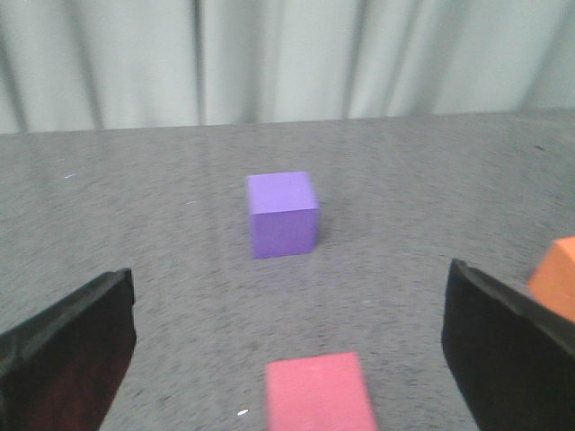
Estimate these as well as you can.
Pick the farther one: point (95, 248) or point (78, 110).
point (78, 110)
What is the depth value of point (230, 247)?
44.6 cm
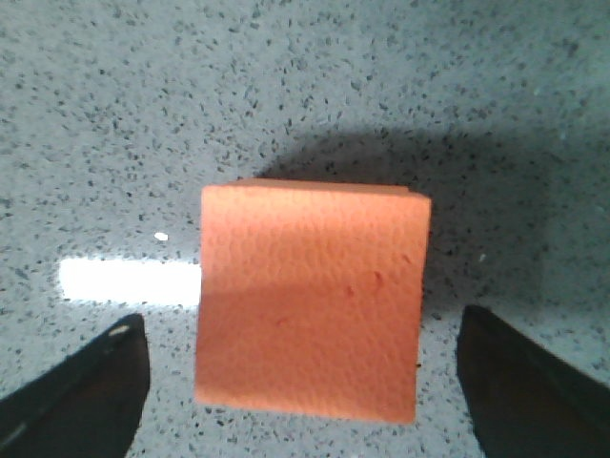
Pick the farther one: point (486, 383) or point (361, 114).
point (361, 114)
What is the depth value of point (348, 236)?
12.2 cm
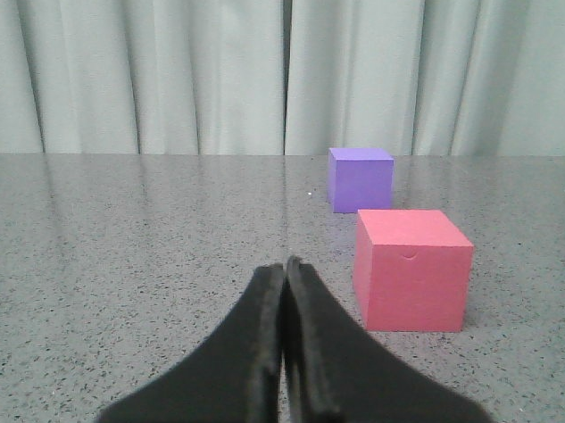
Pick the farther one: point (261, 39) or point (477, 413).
point (261, 39)
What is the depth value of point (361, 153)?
47.7 cm
